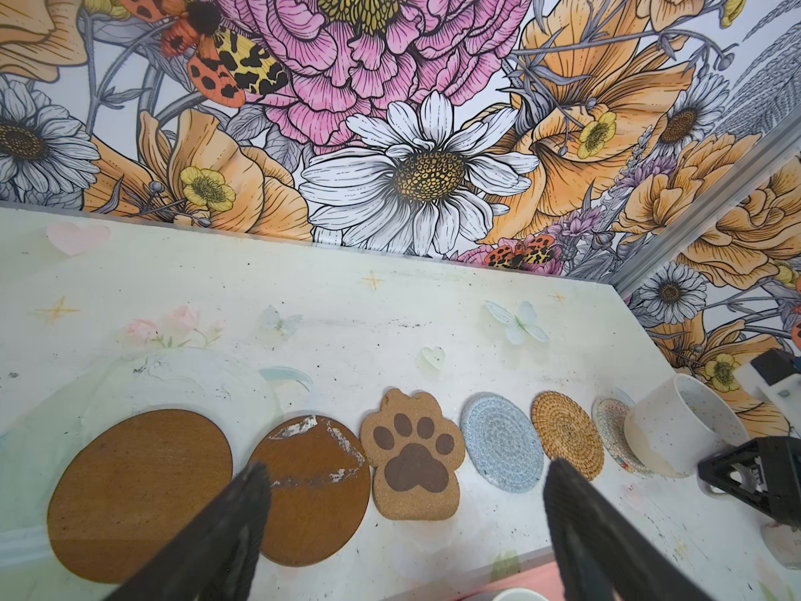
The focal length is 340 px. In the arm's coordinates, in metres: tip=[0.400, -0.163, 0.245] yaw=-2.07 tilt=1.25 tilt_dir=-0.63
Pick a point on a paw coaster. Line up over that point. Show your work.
Paw coaster: at (411, 462)
Going straight down, the gripper lands at: (296, 577)
Offset right in the image ≈ 0.094 m
Offset up in the image ≈ 0.089 m
Image right, in the arm's axes = (cos(yaw), sin(yaw)) = (cos(-2.07), sin(-2.07)) = (-0.479, -0.878)
Image up, in the arm's axes = (-sin(yaw), cos(yaw)) = (0.878, -0.479)
Move = offset right × image right + offset up × image up = 0.094 × (-0.479, -0.878) + 0.089 × (0.878, -0.479) = (0.033, -0.125) m
Target = tip + move = (0.400, -0.163) + (0.033, -0.125) = (0.433, -0.288) m
Distance to move = √(0.033² + (-0.125)²) = 0.129 m
Lined up to begin with (within 0.02 m)? 0.129 ≥ 0.02, so no
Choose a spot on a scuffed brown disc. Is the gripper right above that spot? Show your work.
Scuffed brown disc: at (315, 483)
Going straight down, the gripper lands at: (296, 577)
Offset right in the image ≈ 0.001 m
Offset up in the image ≈ 0.060 m
Image right, in the arm's axes = (cos(yaw), sin(yaw)) = (cos(-2.07), sin(-2.07)) = (-0.479, -0.878)
Image up, in the arm's axes = (-sin(yaw), cos(yaw)) = (0.878, -0.479)
Move = offset right × image right + offset up × image up = 0.001 × (-0.479, -0.878) + 0.060 × (0.878, -0.479) = (0.052, -0.030) m
Target = tip + move = (0.400, -0.163) + (0.052, -0.030) = (0.452, -0.193) m
Distance to move = √(0.052² + (-0.030)²) = 0.060 m
Lined up (within 0.02 m)? 0.060 ≥ 0.02, so no
